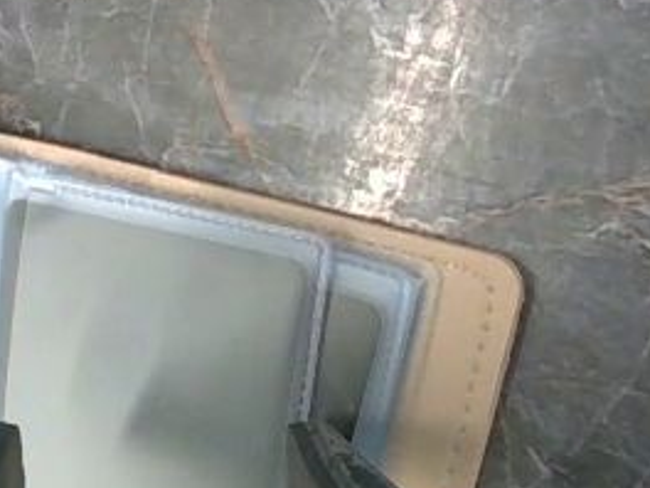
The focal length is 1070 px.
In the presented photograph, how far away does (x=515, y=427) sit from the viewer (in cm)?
14.8

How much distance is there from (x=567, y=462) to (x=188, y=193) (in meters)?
0.067

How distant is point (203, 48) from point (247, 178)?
21 mm

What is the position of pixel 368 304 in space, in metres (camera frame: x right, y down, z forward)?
(0.005, 0.009, 0.151)

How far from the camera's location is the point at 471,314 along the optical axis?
148 millimetres

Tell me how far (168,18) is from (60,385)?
61mm

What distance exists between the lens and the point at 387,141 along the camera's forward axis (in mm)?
152

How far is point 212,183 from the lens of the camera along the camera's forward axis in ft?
0.535

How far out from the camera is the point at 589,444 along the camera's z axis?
0.475 ft

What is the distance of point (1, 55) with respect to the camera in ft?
0.584

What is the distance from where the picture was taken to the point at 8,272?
0.558ft

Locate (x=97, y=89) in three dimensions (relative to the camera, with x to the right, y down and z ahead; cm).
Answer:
(-3.7, -2.5, 17.1)

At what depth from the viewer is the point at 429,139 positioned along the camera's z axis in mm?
149

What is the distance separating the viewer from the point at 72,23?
0.171 metres

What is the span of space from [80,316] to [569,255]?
75mm

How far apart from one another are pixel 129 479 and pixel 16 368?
2.7 centimetres

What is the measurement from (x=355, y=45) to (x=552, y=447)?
0.200 ft

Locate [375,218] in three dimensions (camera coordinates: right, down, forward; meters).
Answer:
(0.006, -0.003, 0.153)
